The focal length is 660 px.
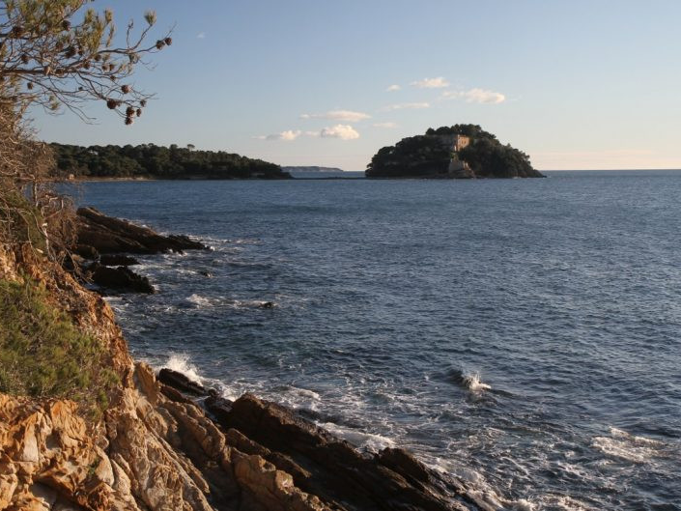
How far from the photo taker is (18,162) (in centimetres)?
1135

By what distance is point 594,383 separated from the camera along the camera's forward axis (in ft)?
72.1

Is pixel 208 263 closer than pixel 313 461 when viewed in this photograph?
No

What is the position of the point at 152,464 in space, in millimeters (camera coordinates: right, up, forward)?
(-2976, -3296, 10423)

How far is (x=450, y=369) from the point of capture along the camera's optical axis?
902 inches

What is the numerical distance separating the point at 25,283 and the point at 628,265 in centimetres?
4064

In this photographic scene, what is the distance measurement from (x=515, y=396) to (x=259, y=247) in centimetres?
3437

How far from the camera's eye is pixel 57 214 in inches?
656

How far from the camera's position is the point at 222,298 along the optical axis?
109 feet

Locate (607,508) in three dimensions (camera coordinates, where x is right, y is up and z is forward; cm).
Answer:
(584, -554, 1447)

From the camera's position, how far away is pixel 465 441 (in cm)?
1738

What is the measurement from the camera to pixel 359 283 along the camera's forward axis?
37.8 m

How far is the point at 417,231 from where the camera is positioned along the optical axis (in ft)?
219

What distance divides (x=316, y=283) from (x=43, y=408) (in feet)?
95.6

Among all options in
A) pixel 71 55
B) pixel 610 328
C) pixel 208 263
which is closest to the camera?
pixel 71 55

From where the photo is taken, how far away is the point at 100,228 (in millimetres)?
47743

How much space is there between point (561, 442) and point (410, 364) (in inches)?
272

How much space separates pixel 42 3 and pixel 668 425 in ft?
60.8

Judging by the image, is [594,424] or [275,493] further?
[594,424]

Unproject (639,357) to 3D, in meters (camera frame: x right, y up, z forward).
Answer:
(11.09, -3.79, 24.48)

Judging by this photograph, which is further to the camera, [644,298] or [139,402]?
[644,298]

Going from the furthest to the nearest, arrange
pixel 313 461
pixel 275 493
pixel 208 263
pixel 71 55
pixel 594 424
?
1. pixel 208 263
2. pixel 594 424
3. pixel 313 461
4. pixel 275 493
5. pixel 71 55

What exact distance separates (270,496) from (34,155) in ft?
33.9
